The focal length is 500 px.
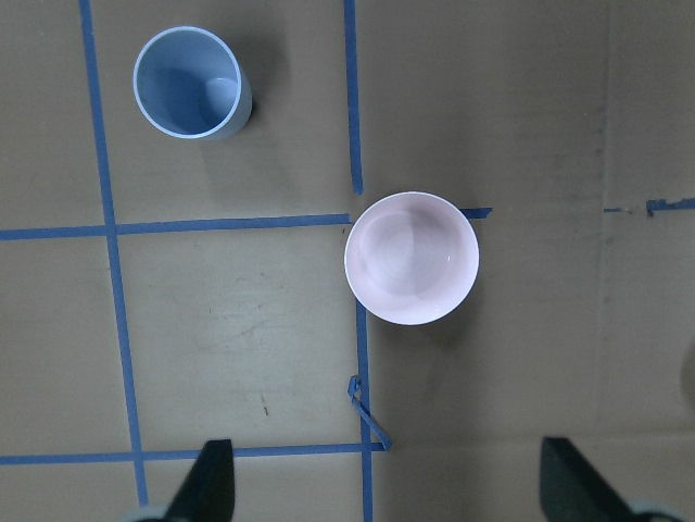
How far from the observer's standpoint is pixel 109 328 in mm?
500

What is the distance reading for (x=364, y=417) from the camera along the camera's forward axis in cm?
51.4

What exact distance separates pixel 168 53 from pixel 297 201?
6.48 inches

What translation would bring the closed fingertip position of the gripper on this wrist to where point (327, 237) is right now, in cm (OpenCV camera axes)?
(-3.6, -8.0, 32.6)

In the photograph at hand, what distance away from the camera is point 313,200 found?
480 millimetres

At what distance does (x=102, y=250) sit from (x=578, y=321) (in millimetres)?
473

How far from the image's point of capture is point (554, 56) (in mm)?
458

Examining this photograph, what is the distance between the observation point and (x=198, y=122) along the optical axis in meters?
0.46

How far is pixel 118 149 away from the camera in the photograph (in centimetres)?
47.2

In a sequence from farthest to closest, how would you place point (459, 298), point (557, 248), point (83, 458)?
point (83, 458), point (557, 248), point (459, 298)

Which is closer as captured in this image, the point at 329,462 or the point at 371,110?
the point at 371,110

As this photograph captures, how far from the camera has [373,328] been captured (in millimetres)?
501

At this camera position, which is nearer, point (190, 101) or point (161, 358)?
point (190, 101)

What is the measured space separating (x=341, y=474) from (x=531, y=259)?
0.29 meters

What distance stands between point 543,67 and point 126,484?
1.928ft

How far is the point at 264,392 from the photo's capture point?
0.51m

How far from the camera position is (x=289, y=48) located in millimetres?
458

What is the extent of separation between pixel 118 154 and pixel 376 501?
436 mm

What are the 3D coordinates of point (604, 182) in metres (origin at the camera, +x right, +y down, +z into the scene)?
(0.240, -0.074, 0.478)

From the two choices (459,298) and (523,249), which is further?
(523,249)

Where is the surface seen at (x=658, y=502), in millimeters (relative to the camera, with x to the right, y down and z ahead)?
(328, 259, 534)

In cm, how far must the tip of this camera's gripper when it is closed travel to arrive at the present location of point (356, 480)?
40.6

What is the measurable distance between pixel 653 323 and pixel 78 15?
62.0 cm

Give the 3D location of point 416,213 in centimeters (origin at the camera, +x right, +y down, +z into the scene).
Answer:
(6.0, -4.4, 47.0)

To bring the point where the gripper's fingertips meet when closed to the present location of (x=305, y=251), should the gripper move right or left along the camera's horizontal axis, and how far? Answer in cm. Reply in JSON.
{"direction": "left", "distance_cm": 5.7}

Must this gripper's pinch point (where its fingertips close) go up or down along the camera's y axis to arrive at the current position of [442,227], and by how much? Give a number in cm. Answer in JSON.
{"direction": "up", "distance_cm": 8.9}

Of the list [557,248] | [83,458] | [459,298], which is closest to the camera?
[459,298]
